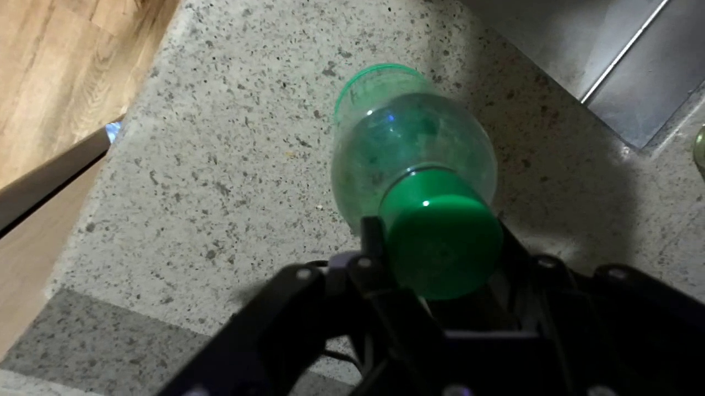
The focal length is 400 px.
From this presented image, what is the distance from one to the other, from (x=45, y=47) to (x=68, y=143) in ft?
0.871

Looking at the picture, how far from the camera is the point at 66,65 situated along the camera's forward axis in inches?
43.64

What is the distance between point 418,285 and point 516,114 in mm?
314

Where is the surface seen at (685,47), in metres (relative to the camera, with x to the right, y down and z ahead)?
(0.340, -0.157, 0.417)

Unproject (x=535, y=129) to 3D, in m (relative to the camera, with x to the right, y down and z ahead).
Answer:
(0.184, -0.071, 0.413)

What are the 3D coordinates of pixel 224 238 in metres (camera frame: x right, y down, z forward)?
(-0.132, 0.040, 0.408)

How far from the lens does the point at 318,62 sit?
0.352 m

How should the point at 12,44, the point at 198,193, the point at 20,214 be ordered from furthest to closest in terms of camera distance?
the point at 12,44 → the point at 20,214 → the point at 198,193

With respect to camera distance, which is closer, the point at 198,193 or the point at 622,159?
the point at 198,193

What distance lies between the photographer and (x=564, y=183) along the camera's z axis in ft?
1.463

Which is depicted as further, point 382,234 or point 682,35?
point 682,35

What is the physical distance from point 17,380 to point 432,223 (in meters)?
0.365

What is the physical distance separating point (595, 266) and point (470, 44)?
1.072 ft

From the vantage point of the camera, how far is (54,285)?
1.312ft

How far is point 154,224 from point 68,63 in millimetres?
1011

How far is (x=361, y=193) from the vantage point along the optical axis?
0.184 metres

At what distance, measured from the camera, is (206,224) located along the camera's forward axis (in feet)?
1.306

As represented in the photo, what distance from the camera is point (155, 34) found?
3.645 ft

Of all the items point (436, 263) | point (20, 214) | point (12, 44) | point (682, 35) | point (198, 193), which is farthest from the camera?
point (12, 44)

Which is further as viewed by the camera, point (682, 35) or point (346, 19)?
point (682, 35)

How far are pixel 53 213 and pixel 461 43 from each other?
51.9cm

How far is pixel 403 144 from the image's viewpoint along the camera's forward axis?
6.97 inches

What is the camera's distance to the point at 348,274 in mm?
120
